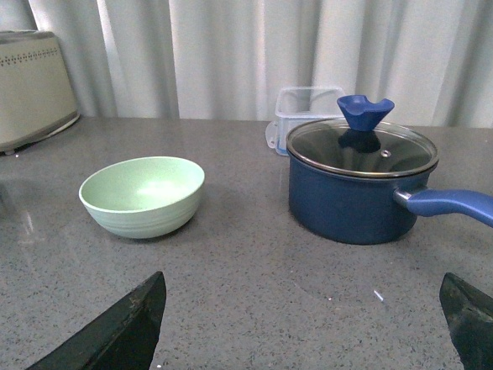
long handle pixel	(474, 212)
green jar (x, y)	No green jar visible.
